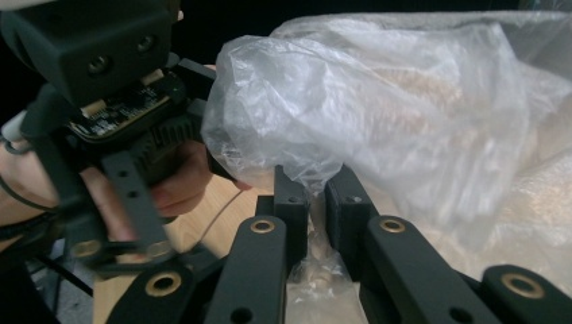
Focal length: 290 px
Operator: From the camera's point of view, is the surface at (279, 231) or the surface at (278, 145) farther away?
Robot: the surface at (278, 145)
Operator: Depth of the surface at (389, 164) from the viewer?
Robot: about 11.6 cm
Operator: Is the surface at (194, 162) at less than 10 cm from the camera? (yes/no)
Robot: no
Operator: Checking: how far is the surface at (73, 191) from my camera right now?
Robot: about 10.5 cm
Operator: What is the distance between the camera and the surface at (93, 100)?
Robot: about 12.2 cm
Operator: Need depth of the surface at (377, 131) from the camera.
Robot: about 11.6 cm
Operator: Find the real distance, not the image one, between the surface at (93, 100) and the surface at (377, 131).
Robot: about 11.8 cm
